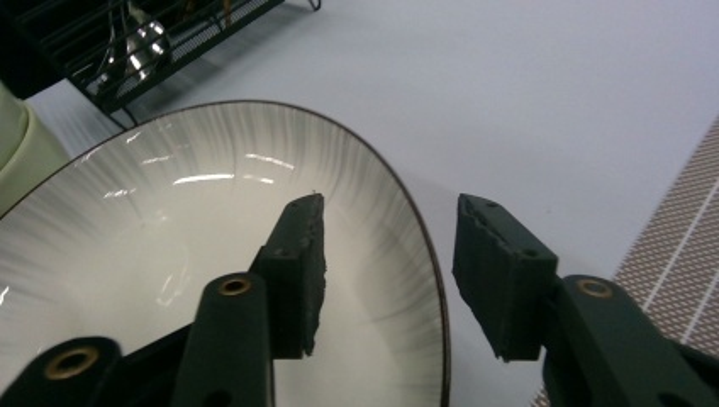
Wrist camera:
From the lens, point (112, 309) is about 17 centimetres away.
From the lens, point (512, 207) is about 16 centimetres away.
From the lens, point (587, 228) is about 15 centimetres away.
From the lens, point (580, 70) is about 21 centimetres away.
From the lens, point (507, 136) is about 19 centimetres away.
